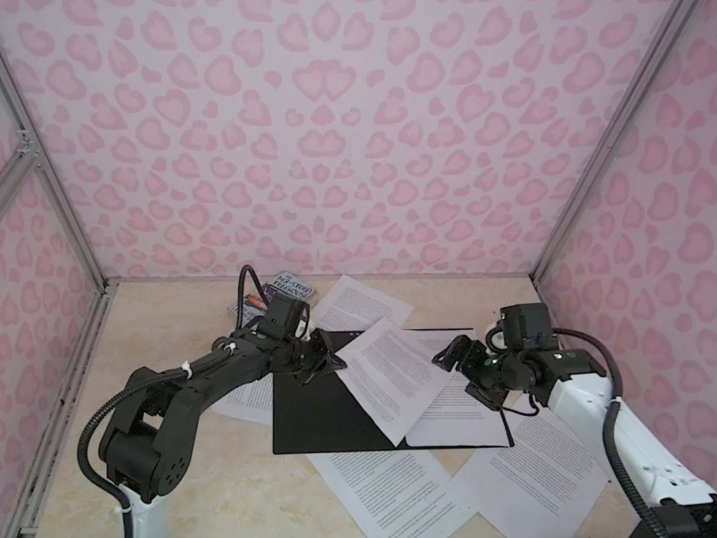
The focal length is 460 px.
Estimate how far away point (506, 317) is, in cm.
68.9
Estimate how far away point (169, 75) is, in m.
0.878
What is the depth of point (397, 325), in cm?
113.5
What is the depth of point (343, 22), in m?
0.821
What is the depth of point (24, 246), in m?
0.961
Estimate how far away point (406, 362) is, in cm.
105.3
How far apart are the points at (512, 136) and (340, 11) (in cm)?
44.2
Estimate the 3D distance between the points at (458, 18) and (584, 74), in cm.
27.6
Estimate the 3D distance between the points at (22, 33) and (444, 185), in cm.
89.0
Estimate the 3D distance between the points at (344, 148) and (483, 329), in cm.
55.3
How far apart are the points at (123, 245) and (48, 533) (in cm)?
67.3
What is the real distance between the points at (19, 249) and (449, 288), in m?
1.013
